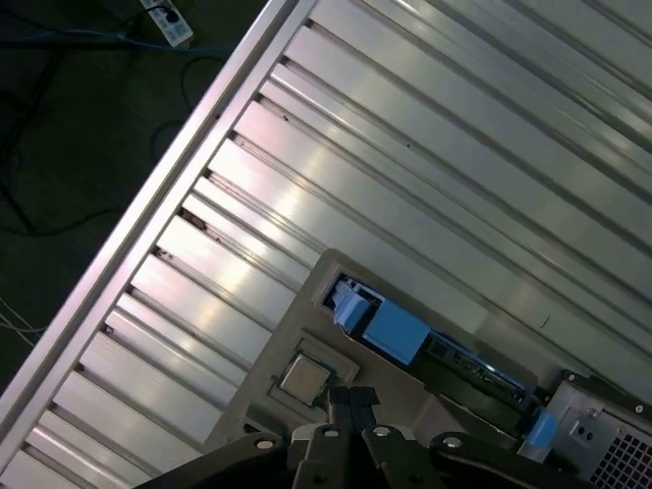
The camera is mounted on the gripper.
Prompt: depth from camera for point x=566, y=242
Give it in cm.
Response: 35.5 cm

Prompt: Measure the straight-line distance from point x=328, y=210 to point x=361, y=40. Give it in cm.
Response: 15.4 cm

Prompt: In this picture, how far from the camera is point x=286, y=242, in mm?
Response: 350 mm

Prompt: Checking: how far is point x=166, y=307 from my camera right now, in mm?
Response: 346 mm

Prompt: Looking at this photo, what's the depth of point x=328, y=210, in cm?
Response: 35.1 cm

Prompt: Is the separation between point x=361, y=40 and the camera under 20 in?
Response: yep

